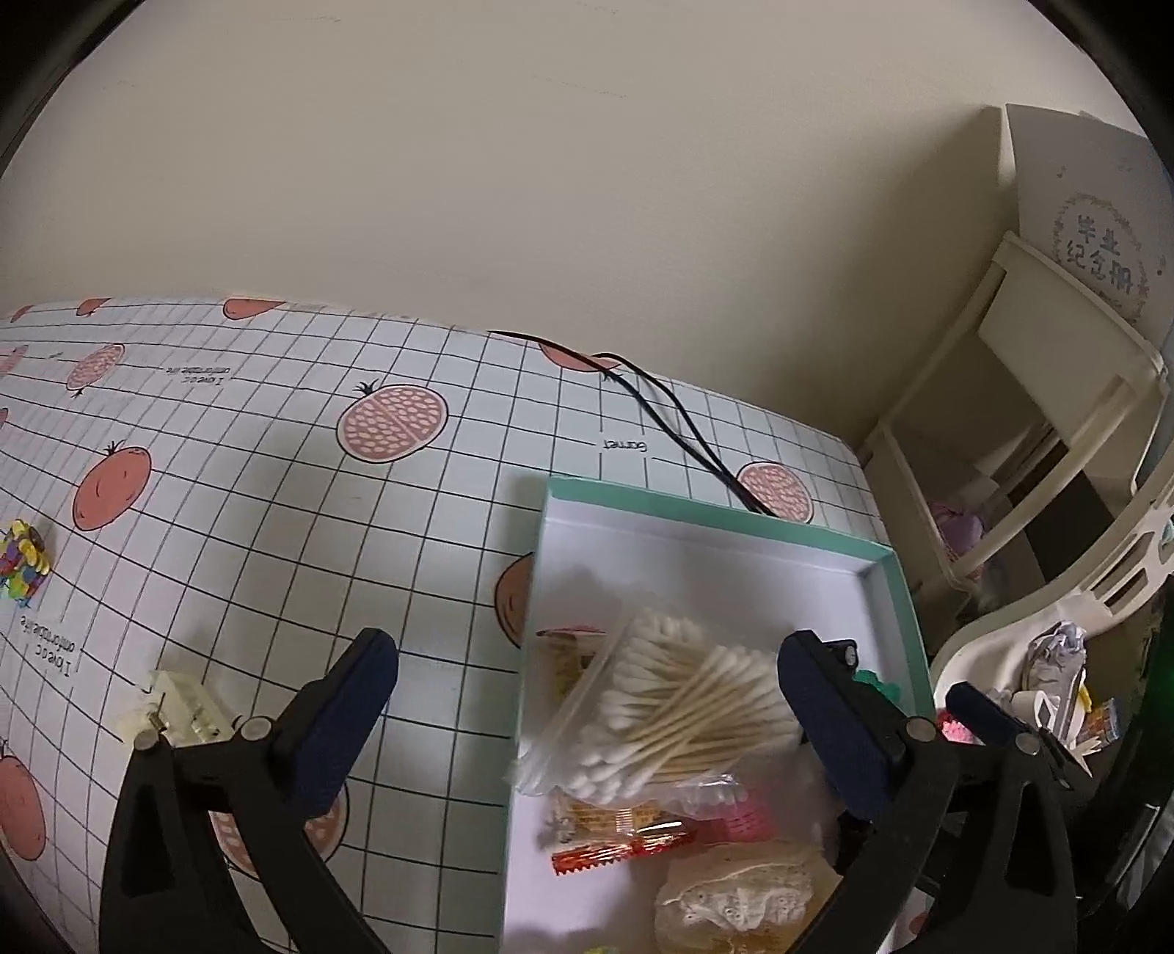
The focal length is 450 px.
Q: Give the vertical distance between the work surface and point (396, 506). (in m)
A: 0.000 m
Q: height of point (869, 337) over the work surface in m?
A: 0.086 m
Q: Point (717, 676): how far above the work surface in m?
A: 0.064 m
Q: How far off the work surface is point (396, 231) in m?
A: 0.046 m
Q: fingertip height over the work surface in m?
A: 0.068 m
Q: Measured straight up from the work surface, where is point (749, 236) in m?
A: 0.121 m
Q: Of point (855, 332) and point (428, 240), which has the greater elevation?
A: point (855, 332)
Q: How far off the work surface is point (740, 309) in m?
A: 0.052 m
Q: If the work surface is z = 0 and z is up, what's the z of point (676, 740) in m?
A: 0.059 m
